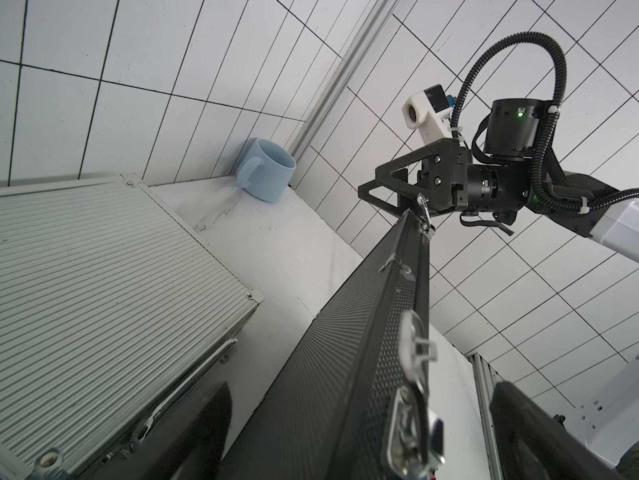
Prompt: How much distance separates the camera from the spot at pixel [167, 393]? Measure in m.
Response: Approximately 0.219 m.

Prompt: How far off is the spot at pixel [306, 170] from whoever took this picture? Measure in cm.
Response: Approximately 75.9 cm.

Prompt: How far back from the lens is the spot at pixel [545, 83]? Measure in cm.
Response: Approximately 48.4 cm.

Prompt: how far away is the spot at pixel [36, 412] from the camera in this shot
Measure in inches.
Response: Approximately 6.8 in.

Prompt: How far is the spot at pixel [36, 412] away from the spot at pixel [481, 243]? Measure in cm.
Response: Approximately 71.7 cm.

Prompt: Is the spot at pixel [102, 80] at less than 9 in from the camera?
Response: No.

